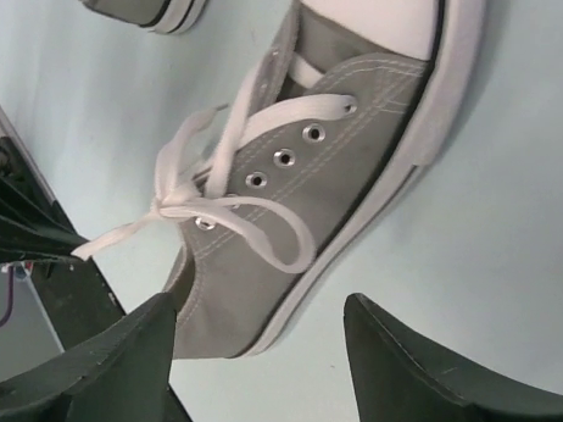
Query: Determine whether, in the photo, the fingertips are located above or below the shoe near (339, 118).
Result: In the photo, the fingertips are below the shoe near (339, 118).
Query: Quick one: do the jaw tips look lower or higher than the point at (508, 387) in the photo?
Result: The jaw tips are higher in the photo.
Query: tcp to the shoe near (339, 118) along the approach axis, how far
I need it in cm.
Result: 7.8 cm ahead.
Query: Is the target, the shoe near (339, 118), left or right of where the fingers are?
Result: Right!
